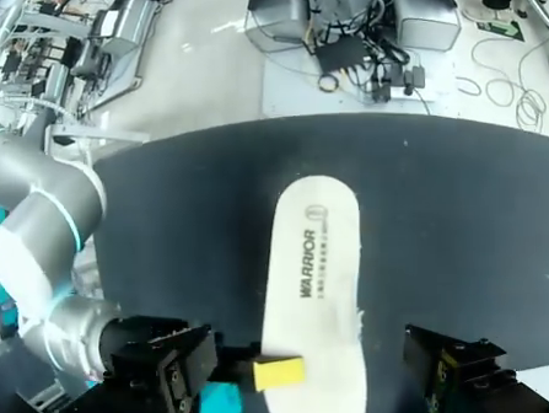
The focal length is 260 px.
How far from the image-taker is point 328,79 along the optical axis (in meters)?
0.944

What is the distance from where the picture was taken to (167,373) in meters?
0.061

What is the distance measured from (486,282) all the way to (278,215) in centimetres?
29.6

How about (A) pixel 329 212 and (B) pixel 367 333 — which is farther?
(B) pixel 367 333

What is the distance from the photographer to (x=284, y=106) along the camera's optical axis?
1.025m

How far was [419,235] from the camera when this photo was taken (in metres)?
0.286

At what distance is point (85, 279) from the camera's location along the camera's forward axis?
104.7 cm

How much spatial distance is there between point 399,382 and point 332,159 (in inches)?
13.92

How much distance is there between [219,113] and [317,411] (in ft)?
4.187

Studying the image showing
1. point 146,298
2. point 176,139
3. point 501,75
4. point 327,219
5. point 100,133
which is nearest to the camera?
point 327,219

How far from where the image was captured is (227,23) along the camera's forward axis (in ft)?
3.931

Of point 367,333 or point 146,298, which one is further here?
point 146,298

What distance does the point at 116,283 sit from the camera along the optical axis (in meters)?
0.519

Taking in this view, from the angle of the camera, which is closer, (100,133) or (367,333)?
(367,333)

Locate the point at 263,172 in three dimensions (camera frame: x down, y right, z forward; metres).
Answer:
(-0.047, -0.016, 0.359)

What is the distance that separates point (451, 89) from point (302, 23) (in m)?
0.617

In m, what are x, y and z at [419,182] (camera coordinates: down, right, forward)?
(-0.034, 0.176, 0.284)

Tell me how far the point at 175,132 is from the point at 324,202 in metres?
1.355

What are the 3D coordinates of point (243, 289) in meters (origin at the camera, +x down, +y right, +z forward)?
(0.126, -0.049, 0.384)

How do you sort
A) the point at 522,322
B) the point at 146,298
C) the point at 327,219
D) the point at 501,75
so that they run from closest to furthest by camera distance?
the point at 327,219, the point at 522,322, the point at 146,298, the point at 501,75

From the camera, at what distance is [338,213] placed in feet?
0.631

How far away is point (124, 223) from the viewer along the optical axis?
0.484 meters

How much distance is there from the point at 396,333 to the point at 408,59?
0.977m
